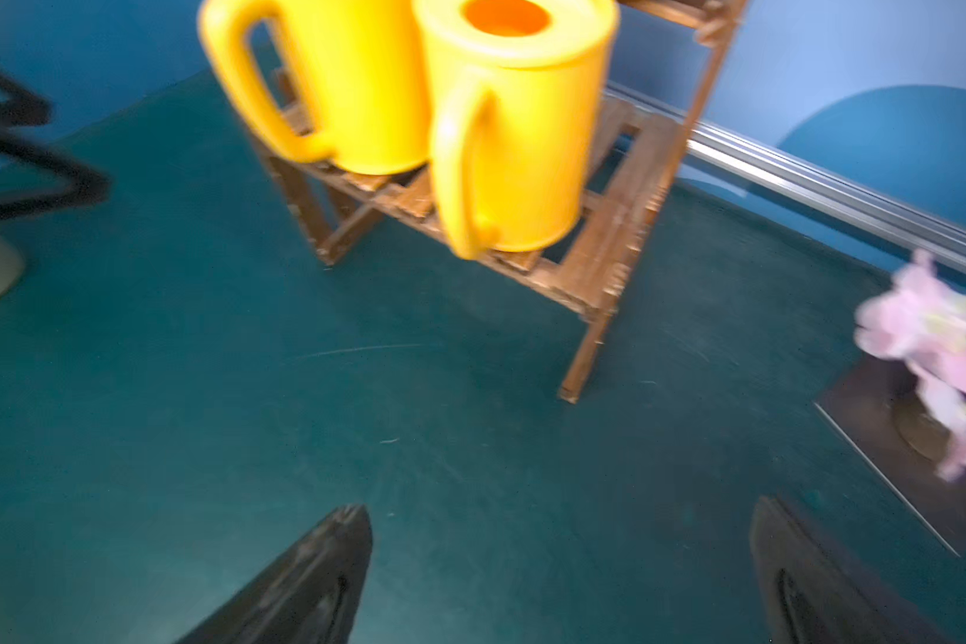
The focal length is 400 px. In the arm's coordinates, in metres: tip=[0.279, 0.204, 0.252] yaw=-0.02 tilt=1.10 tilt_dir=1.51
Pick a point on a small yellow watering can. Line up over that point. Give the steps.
Small yellow watering can: pixel (528, 118)
Going straight down, the gripper lands at: (519, 595)
Offset right in the picture ≈ -0.014 m (measured parallel to the ground, though from here the point appears right of the landing spot)
Offset up in the picture ≈ 0.163 m
Picture right, in the arm's axes = (cos(yaw), sin(yaw)) = (cos(-0.02), sin(-0.02)) = (1.000, -0.020)
Picture up, in the arm's axes = (-sin(yaw), cos(yaw)) = (0.020, 1.000)
Move = offset right · picture right + offset up · picture up = -0.014 · (1.000, -0.020) + 0.163 · (0.020, 1.000) = (-0.011, 0.163) m
Goal = tip + move = (0.279, 0.204) + (-0.011, 0.163) = (0.268, 0.367) m
Distance to move = √((-0.011)² + 0.163²) = 0.163 m
Already lined up (within 0.02 m)? 0.163 ≥ 0.02, so no
